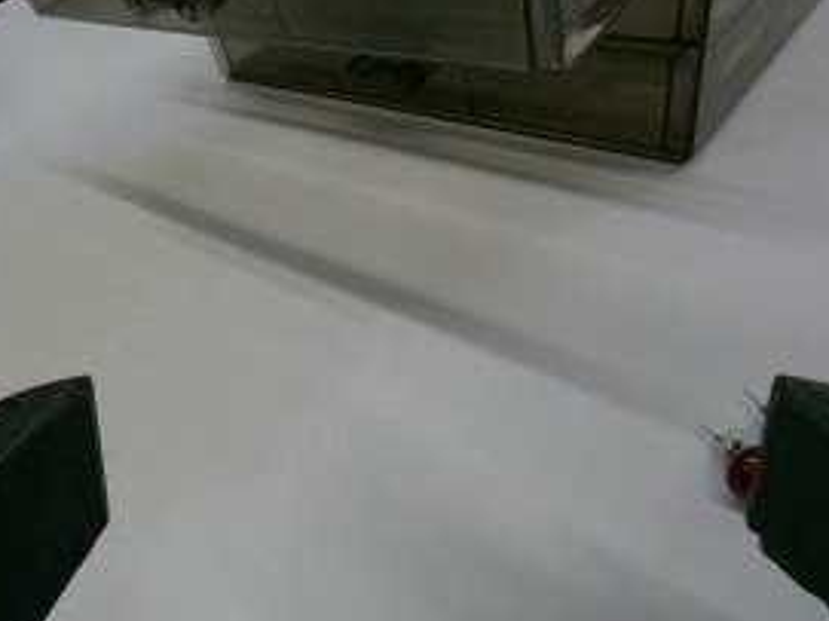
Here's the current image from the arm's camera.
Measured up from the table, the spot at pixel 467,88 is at 15 mm.
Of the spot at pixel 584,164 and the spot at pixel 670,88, the spot at pixel 584,164 is lower.
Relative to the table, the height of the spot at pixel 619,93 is 22 mm.
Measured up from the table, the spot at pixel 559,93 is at 19 mm.
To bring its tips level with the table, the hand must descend 46 mm.
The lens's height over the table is 132 mm.
